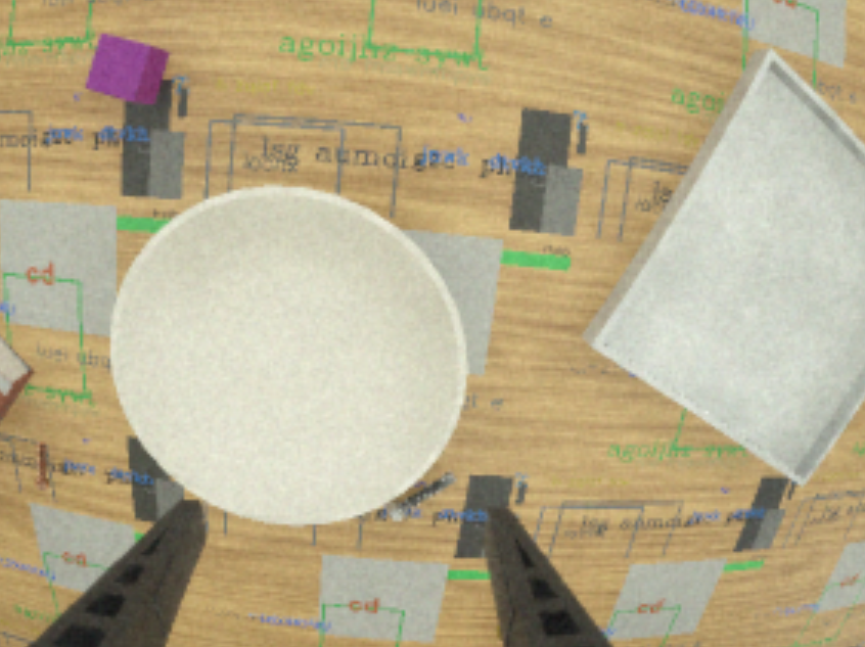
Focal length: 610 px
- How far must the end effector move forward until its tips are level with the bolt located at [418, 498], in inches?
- 4.7 inches ahead.
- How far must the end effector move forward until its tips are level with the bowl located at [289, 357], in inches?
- 4.9 inches ahead.
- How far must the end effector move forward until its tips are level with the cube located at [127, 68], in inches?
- 4.2 inches ahead.
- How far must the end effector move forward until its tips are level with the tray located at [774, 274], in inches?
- 5.0 inches ahead.
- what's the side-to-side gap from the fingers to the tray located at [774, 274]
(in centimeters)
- 19.1 centimeters right to line up with the tray located at [774, 274].
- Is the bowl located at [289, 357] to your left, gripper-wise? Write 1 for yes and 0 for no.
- 1
